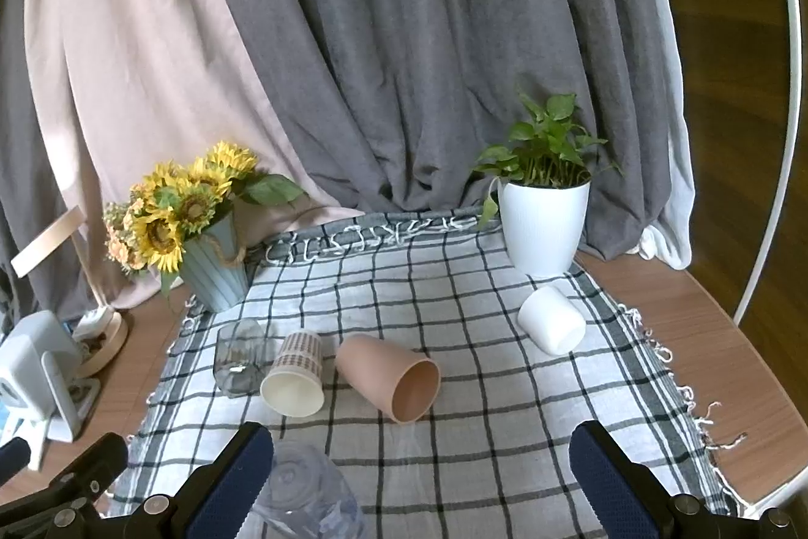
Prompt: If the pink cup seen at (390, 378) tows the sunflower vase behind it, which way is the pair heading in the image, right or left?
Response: Right.

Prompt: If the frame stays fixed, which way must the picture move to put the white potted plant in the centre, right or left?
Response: Left.

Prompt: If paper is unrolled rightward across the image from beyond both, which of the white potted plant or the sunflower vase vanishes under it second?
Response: The white potted plant.

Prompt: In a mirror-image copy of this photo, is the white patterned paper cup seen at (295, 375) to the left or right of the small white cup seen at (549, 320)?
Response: Right.

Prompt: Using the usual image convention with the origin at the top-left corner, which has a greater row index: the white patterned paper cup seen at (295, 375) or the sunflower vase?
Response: The white patterned paper cup.

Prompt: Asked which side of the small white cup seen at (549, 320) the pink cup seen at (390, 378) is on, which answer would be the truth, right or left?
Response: Left.

